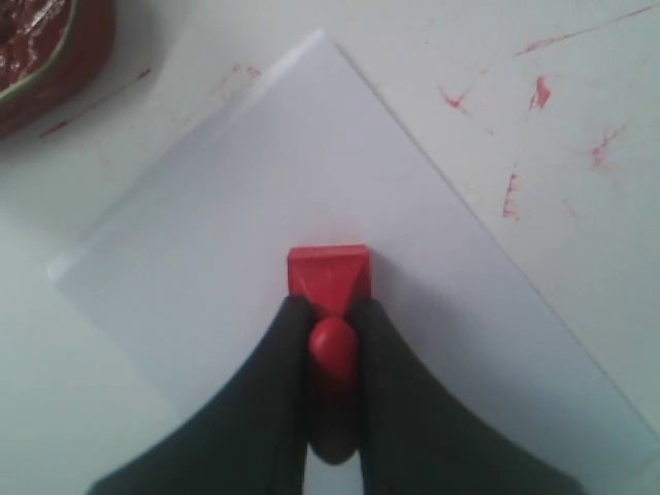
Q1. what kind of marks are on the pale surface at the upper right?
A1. red smears and streaks

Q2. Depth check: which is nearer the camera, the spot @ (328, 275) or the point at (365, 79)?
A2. The spot @ (328, 275)

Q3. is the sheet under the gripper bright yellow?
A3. no, it's white

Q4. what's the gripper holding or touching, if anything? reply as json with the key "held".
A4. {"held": "red block-like object"}

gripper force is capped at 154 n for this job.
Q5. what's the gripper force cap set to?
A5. the gripper force is capped at 154 n.

